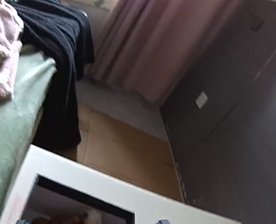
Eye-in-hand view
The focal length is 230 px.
3D distance between the dark wardrobe at column 274, row 114 and the black garment at column 60, row 55 (meters): 0.85
nearer of the point at column 159, row 50 and the point at column 143, row 182: point at column 143, row 182
depth at the dark wardrobe at column 274, row 114 (meters): 0.85
farthest of the point at column 194, row 149 and the black garment at column 60, row 55: point at column 194, row 149
est. distance the point at column 193, row 39 to the point at column 194, row 149 (meters): 0.76
